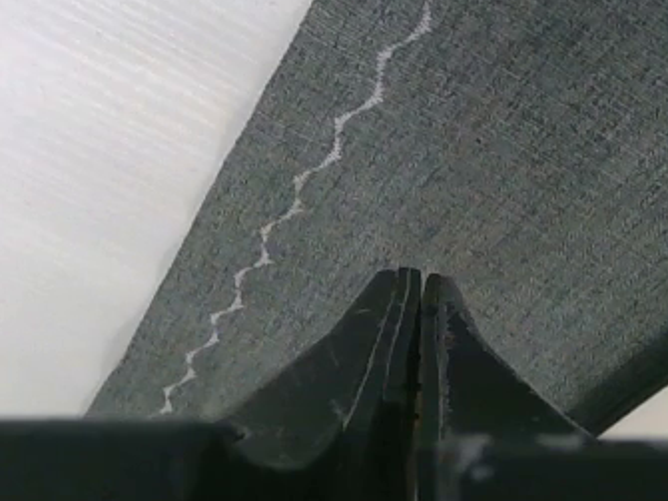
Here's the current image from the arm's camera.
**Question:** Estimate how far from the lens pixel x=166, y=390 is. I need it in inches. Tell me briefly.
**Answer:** The depth of pixel x=166, y=390 is 11.0in.

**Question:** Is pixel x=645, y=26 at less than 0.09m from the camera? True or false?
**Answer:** false

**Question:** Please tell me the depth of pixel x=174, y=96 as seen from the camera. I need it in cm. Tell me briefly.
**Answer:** Seen from the camera, pixel x=174, y=96 lies at a depth of 19.3cm.

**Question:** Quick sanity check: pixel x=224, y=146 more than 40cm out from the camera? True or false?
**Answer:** false

